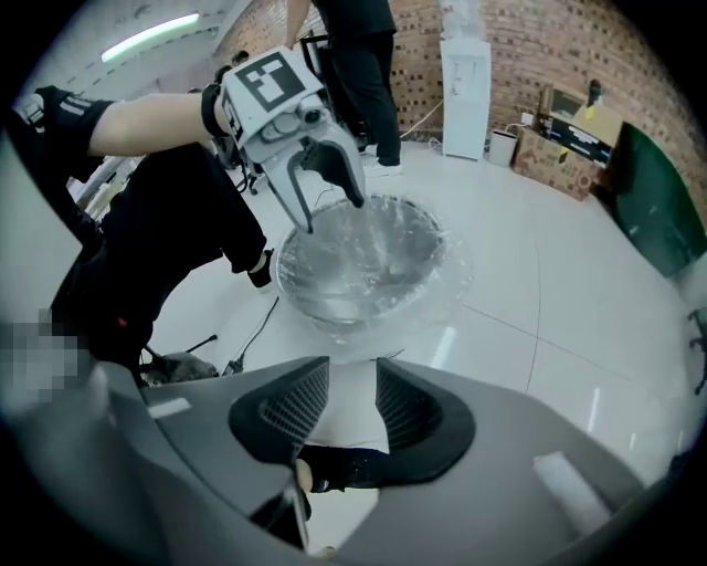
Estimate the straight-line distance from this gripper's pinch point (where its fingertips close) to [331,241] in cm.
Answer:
22.4

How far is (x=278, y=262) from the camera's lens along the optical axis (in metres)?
0.236

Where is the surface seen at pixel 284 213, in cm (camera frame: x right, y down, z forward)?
(-42.4, -38.6, 93.4)

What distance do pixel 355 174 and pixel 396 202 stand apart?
106 mm

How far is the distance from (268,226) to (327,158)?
0.862m

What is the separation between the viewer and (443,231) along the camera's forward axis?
0.663 ft

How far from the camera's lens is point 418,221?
0.246 m

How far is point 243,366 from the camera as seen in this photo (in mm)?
458

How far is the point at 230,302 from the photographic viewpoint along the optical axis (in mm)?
624

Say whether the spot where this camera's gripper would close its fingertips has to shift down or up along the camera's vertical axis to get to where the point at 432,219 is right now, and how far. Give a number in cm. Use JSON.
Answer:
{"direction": "up", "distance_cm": 13.7}

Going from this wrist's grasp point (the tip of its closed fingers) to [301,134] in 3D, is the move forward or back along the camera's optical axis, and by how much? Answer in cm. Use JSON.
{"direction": "forward", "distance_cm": 4.0}

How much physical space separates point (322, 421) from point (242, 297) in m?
0.558

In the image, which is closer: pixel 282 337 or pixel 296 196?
pixel 296 196

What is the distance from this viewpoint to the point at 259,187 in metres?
1.353

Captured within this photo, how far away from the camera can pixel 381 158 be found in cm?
100.4

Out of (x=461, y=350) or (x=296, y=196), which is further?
(x=461, y=350)

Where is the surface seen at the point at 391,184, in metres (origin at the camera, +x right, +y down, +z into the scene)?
(0.218, -0.543, 0.884)

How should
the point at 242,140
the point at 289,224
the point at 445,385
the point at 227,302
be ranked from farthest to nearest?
the point at 289,224
the point at 227,302
the point at 242,140
the point at 445,385

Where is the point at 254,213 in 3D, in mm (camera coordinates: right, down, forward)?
(-711, -454, 1045)

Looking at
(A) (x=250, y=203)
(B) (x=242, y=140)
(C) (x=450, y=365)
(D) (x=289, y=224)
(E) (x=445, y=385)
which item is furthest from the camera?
(A) (x=250, y=203)

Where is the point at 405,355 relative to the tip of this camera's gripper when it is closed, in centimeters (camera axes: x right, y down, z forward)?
(13.9, 14.6, 28.5)

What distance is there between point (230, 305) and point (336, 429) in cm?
62.3

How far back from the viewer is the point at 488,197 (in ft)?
2.199

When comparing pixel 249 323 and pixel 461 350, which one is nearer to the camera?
pixel 461 350

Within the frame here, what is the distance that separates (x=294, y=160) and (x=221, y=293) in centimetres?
78.5

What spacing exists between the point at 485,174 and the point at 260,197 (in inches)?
65.98

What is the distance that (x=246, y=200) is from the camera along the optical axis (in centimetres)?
124.5
